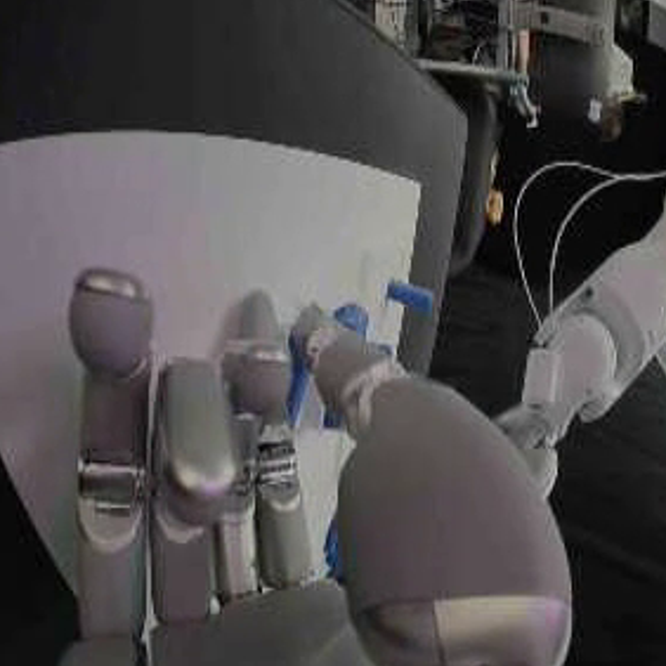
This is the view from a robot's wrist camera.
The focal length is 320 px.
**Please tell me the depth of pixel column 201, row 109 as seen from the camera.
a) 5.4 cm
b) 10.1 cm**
b

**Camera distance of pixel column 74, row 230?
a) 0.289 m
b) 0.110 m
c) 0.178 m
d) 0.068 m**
d

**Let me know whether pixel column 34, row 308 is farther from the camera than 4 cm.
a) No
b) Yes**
b

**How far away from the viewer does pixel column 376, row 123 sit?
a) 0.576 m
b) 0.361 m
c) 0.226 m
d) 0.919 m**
c

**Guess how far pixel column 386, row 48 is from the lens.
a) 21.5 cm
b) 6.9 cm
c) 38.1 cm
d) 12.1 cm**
a

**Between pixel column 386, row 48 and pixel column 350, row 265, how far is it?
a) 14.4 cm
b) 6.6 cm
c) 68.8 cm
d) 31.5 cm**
a

